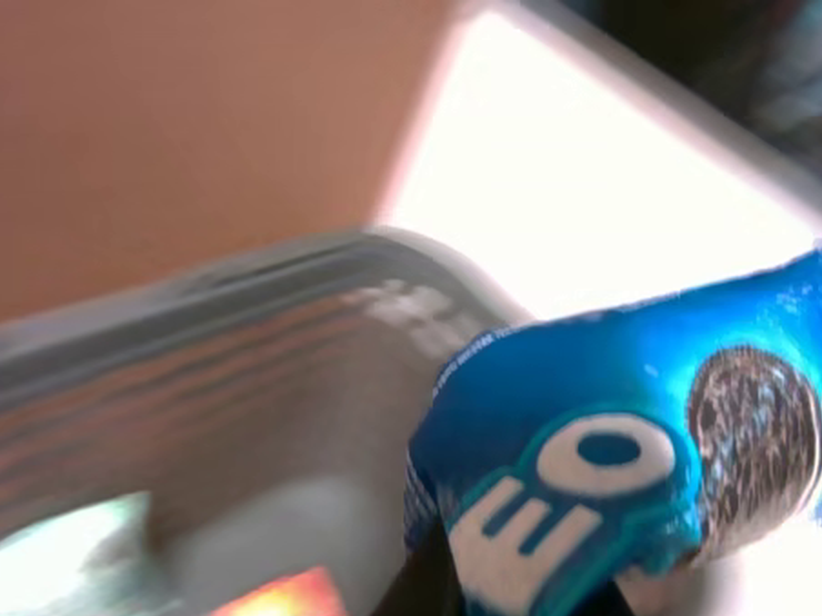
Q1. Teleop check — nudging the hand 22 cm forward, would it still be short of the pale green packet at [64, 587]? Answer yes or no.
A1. no

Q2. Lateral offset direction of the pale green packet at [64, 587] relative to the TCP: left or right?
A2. left

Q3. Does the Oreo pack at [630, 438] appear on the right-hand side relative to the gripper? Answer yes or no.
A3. yes

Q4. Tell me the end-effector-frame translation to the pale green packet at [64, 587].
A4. left: 22.1 cm; down: 18.0 cm; forward: 13.9 cm

